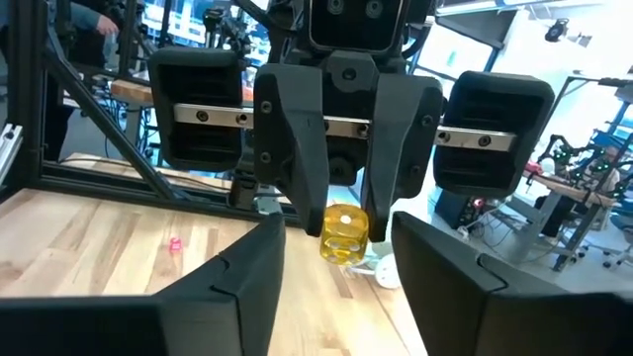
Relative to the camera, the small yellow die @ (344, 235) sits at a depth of 9 cm.
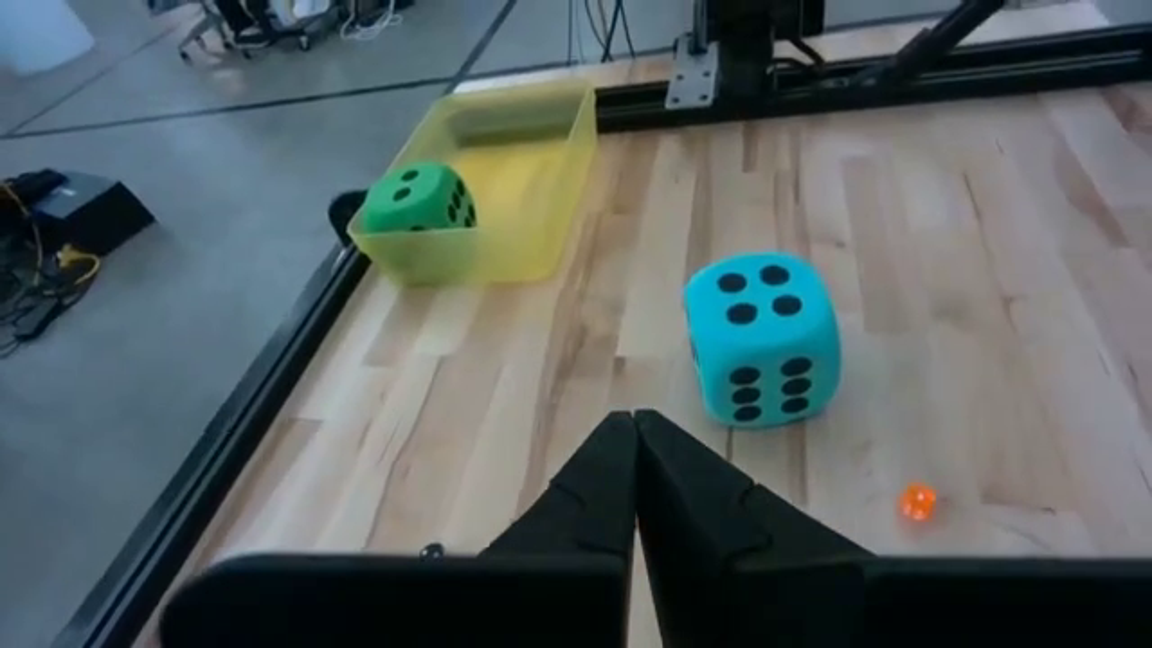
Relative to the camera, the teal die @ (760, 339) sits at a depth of 32 cm.
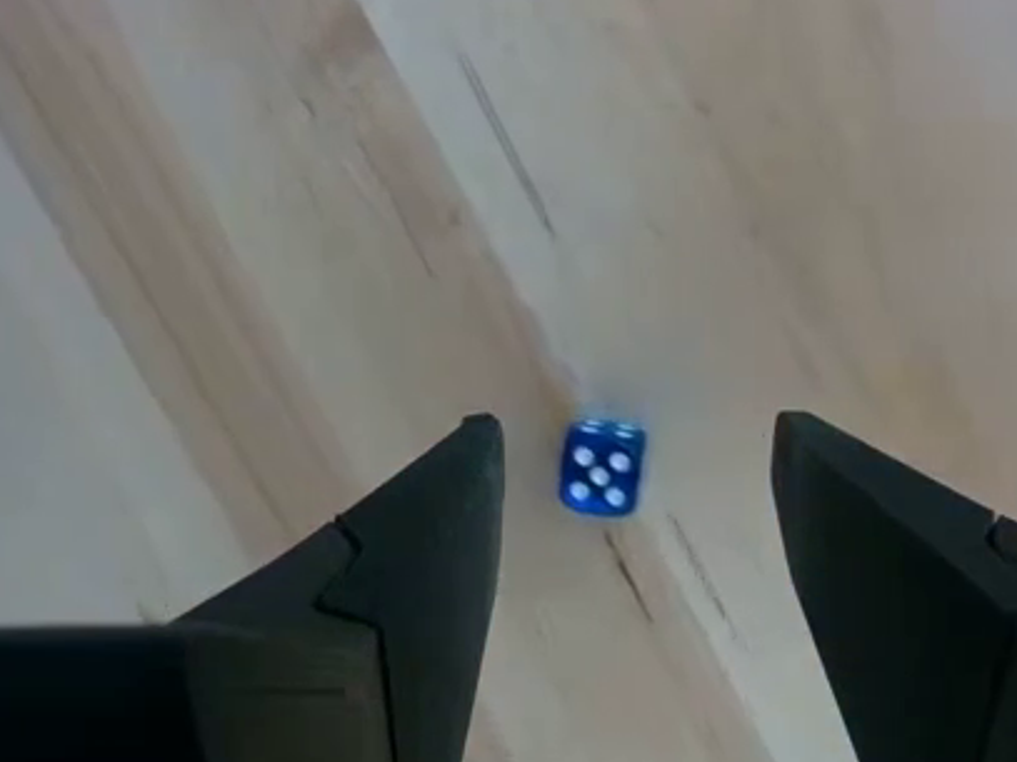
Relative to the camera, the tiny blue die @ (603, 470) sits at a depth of 14 cm.
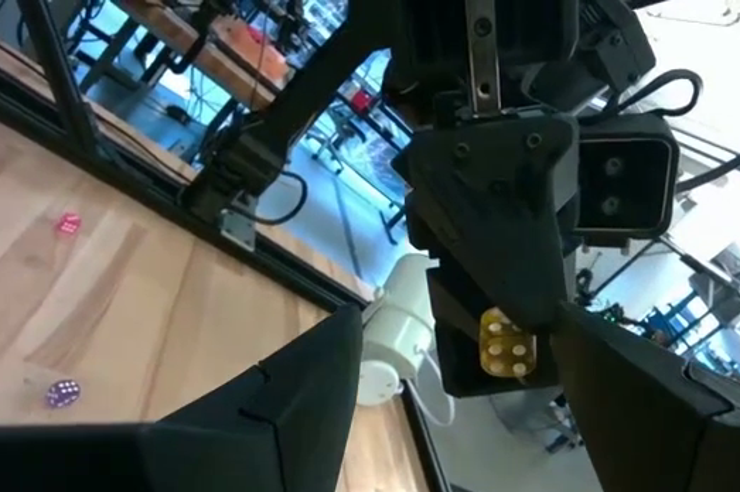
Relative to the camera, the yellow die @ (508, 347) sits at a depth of 12 cm.
